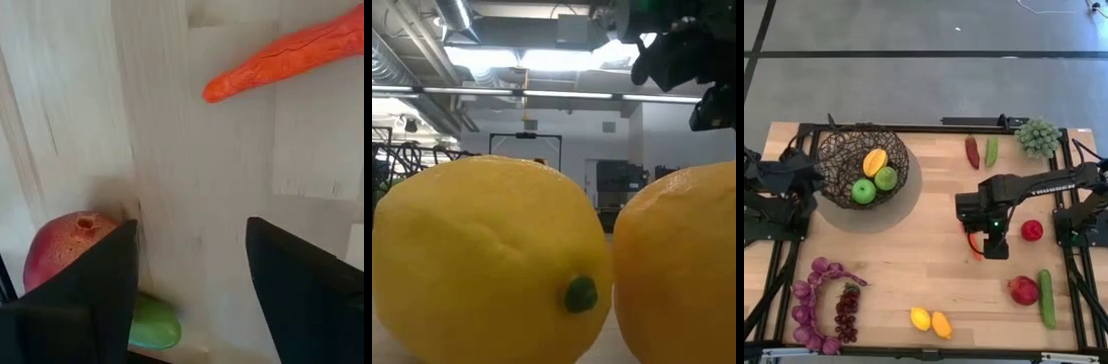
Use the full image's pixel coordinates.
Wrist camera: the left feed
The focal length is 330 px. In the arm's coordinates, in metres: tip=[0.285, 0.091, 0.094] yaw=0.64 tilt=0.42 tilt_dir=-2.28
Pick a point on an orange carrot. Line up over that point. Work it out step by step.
Orange carrot: pixel (342, 46)
Spot straight below the gripper: (247, 147)
Offset right in the image ≈ 0.037 m
Offset up in the image ≈ 0.057 m
Image right, in the arm's axes = (cos(yaw), sin(yaw)) = (cos(0.64), sin(0.64)) = (0.802, 0.597)
Image up, in the arm's axes = (-sin(yaw), cos(yaw)) = (-0.597, 0.802)
Move = offset right * image right + offset up * image up = 0.037 * (0.802, 0.597) + 0.057 * (-0.597, 0.802) = (-0.004, 0.068) m
Target = tip + move = (0.285, 0.091) + (-0.004, 0.068) = (0.281, 0.159) m
Length of the move = sqrt((-0.004)^2 + 0.068^2) = 0.068 m
Already lined up (within 0.02 m)? 0.068 >= 0.02, so no
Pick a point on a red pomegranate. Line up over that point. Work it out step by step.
Red pomegranate: pixel (67, 251)
Spot straight below the gripper: (247, 147)
Offset right in the image ≈ -0.099 m
Offset up in the image ≈ -0.070 m
Image right, in the arm's axes = (cos(yaw), sin(yaw)) = (cos(0.64), sin(0.64)) = (0.802, 0.597)
Image up, in the arm's axes = (-sin(yaw), cos(yaw)) = (-0.597, 0.802)
Move = offset right * image right + offset up * image up = -0.099 * (0.802, 0.597) + (-0.070) * (-0.597, 0.802) = (-0.038, -0.115) m
Target = tip + move = (0.285, 0.091) + (-0.038, -0.115) = (0.247, -0.024) m
Length of the move = sqrt((-0.038)^2 + (-0.115)^2) = 0.121 m
Already lined up (within 0.02 m)? 0.121 >= 0.02, so no
